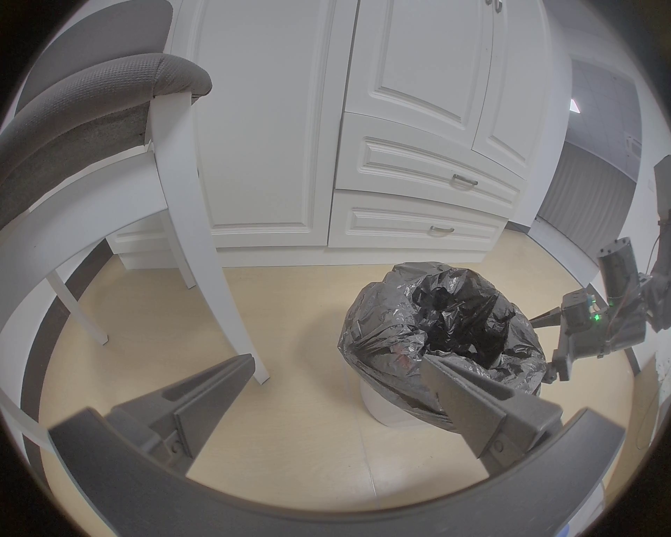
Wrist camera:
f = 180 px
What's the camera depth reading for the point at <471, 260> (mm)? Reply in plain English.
737 mm.

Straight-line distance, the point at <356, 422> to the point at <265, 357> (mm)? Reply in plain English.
Just about 228 mm.

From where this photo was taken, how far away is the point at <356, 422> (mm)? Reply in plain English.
Close to 270 mm.

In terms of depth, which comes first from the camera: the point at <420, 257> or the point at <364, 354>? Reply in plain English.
The point at <364, 354> is in front.

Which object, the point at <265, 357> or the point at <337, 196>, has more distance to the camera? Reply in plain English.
The point at <337, 196> is the farther one.

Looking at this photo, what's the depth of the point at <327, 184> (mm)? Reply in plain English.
Roughly 424 mm from the viewpoint.

